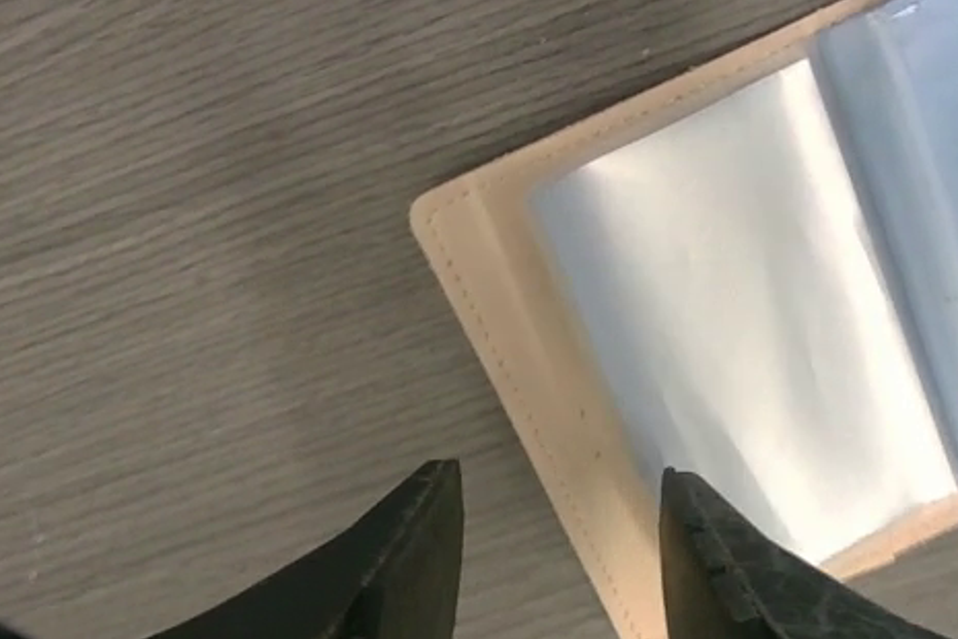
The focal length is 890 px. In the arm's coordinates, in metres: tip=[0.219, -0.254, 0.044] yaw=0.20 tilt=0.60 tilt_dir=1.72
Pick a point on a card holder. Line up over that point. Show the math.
Card holder: at (952, 246)
Where the gripper would land: (551, 440)
Offset right in the image ≈ 0.076 m
Offset up in the image ≈ 0.037 m
Image right, in the arm's axes = (cos(yaw), sin(yaw)) = (cos(0.20), sin(0.20)) = (0.980, 0.199)
Image up, in the arm's axes = (-sin(yaw), cos(yaw)) = (-0.199, 0.980)
Move = offset right × image right + offset up × image up = 0.076 × (0.980, 0.199) + 0.037 × (-0.199, 0.980) = (0.067, 0.051) m
New position = tip + move = (0.219, -0.254) + (0.067, 0.051) = (0.286, -0.203) m
Distance to move = √(0.067² + 0.051²) = 0.084 m
Already lined up (within 0.02 m)? 0.084 ≥ 0.02, so no
